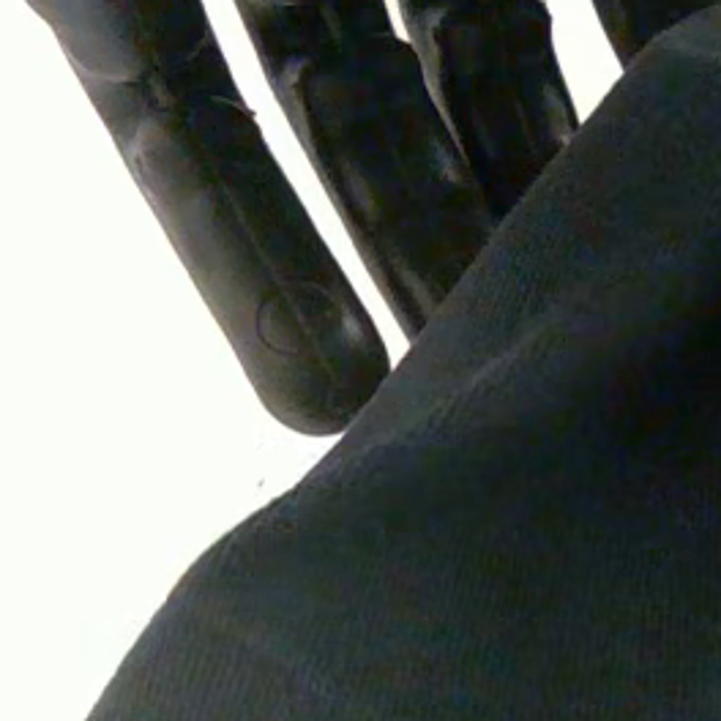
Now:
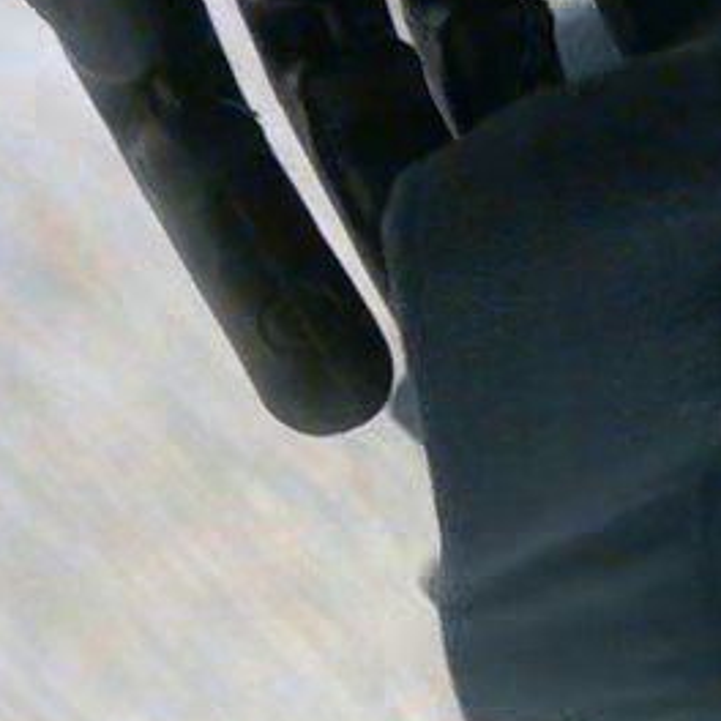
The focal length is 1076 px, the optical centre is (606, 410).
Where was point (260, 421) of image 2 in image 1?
[83, 261]
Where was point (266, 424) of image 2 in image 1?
[87, 265]
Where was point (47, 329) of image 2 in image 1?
out of view
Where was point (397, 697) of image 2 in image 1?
[146, 554]
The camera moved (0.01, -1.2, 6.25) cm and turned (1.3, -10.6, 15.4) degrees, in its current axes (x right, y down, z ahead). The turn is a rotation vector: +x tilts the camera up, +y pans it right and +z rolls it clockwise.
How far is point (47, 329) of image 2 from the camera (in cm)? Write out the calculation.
Same point in image 1: out of view, so can't triangulate
Estimated depth: about 61.7 cm
